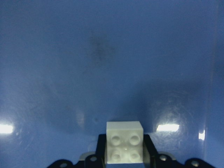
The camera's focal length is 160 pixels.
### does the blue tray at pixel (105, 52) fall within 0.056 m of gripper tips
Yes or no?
No

